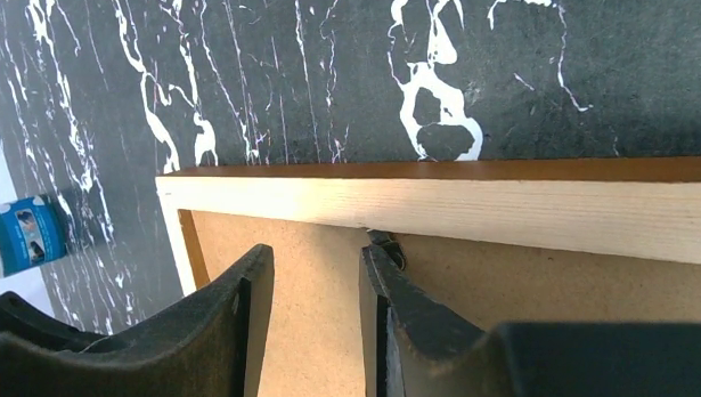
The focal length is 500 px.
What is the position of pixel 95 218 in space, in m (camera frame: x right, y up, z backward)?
(-0.193, -0.015, -0.368)

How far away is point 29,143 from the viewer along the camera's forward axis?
0.444m

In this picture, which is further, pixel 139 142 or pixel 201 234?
pixel 139 142

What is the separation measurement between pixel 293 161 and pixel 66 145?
0.269 m

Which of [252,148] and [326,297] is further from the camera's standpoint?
[252,148]

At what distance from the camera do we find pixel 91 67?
0.294m

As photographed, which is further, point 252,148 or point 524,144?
point 252,148

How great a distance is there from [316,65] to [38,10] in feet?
0.915

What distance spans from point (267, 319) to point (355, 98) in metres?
0.073

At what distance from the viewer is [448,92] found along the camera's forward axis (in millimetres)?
132

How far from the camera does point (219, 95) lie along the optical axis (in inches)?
8.16

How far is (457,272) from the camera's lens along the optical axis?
0.133m

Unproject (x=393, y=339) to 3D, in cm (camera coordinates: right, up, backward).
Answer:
(0.7, -2.3, -8.2)

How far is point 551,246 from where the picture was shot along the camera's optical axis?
4.05 inches

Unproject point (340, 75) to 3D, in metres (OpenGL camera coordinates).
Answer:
(-0.003, 0.039, -0.157)

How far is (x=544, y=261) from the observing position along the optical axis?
0.376 ft

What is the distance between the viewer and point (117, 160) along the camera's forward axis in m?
0.306

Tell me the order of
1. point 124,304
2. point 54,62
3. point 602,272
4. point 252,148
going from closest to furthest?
point 602,272 → point 252,148 → point 54,62 → point 124,304

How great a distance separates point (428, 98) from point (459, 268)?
47 mm

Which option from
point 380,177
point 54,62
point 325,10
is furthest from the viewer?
point 54,62

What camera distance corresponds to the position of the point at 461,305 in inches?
5.34

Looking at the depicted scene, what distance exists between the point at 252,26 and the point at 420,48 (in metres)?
0.075

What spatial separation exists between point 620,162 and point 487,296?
0.046 meters
